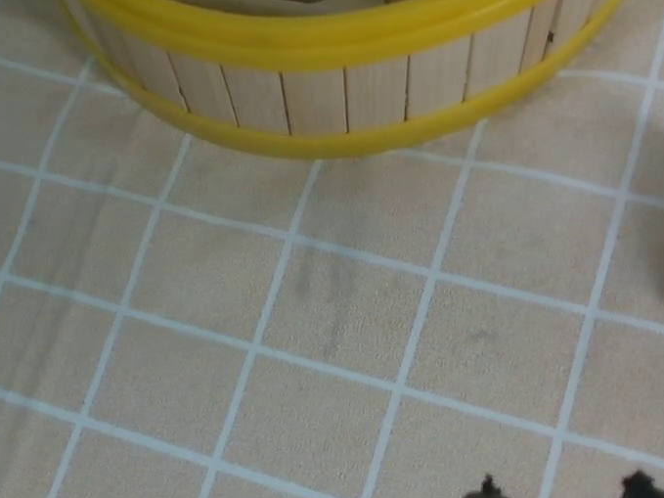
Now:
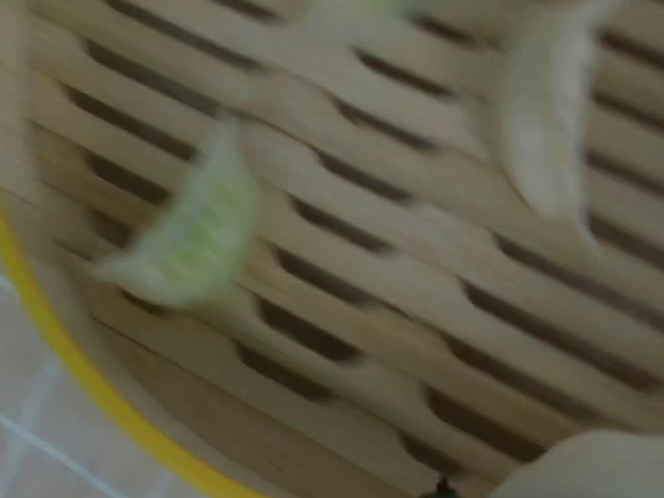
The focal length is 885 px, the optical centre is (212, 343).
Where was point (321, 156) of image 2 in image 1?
out of view
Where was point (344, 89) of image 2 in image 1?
out of view
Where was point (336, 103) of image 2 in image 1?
out of view
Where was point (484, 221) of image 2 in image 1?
out of view
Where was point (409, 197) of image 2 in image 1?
out of view
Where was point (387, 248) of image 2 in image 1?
out of view
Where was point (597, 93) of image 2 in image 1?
out of view
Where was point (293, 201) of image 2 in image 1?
out of view
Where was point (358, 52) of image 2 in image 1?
out of view
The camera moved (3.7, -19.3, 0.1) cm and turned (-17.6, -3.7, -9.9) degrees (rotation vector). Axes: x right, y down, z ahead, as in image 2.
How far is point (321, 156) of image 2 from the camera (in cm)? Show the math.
Match in image 1: out of view, so can't triangulate
Depth ~ 23.5 cm
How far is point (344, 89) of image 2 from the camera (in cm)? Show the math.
Match in image 1: out of view, so can't triangulate
Depth ~ 23.3 cm
